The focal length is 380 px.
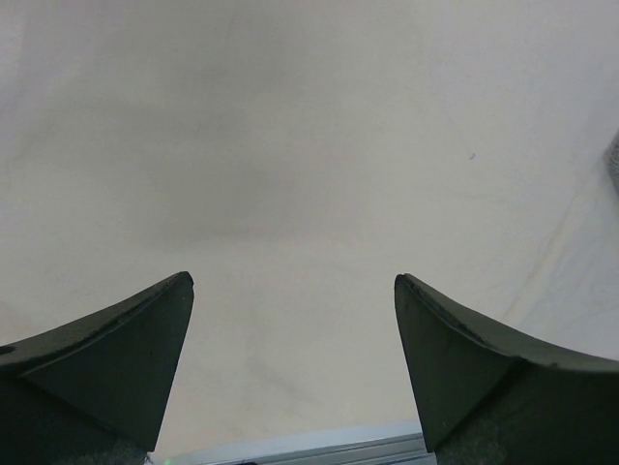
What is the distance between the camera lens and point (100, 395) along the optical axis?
84 mm

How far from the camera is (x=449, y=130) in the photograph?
0.291 m

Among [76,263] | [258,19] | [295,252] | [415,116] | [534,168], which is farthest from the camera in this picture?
[534,168]

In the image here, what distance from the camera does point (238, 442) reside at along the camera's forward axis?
1.308 feet

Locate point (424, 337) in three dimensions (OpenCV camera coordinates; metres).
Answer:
(0.035, 0.030, 0.114)

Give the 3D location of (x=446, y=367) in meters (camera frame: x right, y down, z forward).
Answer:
(0.035, 0.033, 0.096)

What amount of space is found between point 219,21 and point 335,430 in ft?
1.406

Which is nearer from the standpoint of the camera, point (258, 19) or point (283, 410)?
point (258, 19)

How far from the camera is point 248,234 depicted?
0.280 meters

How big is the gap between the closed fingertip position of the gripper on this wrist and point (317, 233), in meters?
0.152

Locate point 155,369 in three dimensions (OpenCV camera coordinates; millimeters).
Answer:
(-46, 40, 113)

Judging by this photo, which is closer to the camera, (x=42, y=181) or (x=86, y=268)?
(x=42, y=181)

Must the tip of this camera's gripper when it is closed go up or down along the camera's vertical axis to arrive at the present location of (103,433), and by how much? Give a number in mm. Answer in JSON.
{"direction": "down", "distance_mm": 27}

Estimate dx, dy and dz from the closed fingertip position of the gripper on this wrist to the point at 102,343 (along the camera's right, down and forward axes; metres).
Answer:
(-0.041, 0.007, -0.065)

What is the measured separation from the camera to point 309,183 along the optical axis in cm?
27.5

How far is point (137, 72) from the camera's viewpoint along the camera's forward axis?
0.680 feet

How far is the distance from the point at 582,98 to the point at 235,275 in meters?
0.325

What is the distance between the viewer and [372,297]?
14.00 inches

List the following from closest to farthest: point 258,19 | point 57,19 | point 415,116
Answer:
point 57,19 → point 258,19 → point 415,116

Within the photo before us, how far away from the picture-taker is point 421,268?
35.7 cm

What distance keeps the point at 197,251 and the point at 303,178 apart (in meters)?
0.092

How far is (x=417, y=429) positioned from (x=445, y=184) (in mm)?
363

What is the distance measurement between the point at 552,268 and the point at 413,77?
300 mm

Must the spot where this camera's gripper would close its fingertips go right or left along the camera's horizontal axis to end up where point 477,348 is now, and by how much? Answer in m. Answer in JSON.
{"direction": "right", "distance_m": 0.040}

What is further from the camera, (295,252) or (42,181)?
(295,252)

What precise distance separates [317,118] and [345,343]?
22.2cm

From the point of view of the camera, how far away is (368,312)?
36.2 cm
